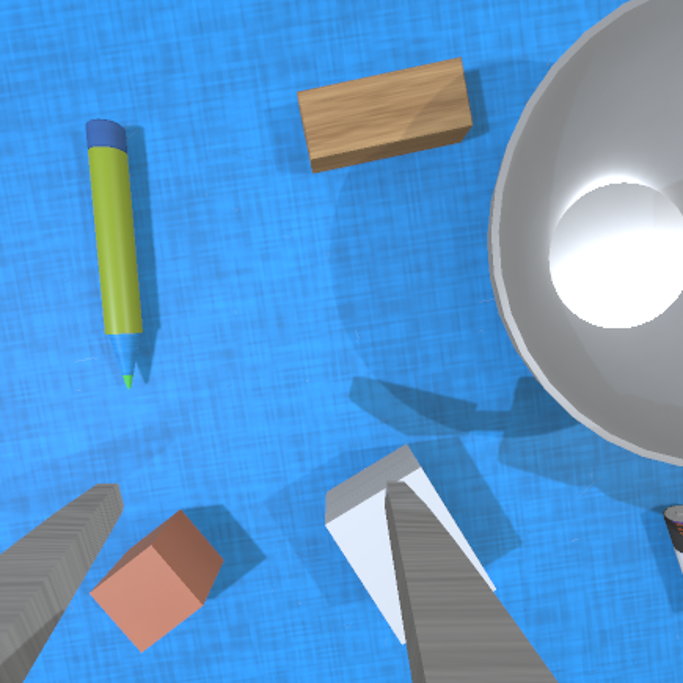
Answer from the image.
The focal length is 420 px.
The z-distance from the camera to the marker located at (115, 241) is 0.21 m.
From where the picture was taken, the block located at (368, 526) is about 0.20 m away.
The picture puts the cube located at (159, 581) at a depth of 0.20 m.
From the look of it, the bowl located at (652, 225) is 0.23 m from the camera.
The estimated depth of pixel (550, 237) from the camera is 0.23 m.
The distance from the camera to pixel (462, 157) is 0.23 m.
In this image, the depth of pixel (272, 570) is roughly 0.24 m.
